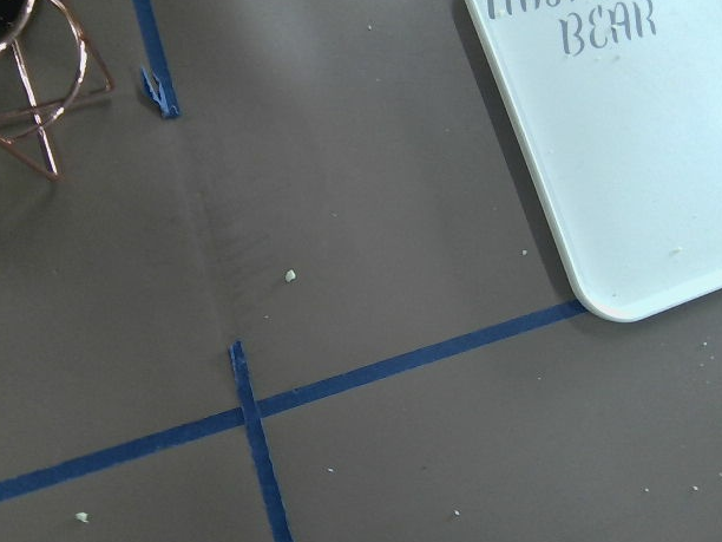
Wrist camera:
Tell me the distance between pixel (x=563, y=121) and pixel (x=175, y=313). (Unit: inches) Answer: approx. 10.7 inches
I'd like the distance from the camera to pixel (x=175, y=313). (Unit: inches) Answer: approx. 11.8 inches
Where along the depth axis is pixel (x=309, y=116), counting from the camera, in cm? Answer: approx. 33.1 centimeters
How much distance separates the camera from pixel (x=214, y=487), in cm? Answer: approx. 28.8 centimeters
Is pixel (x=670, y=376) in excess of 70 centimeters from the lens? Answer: no
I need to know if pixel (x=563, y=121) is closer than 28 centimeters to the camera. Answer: no
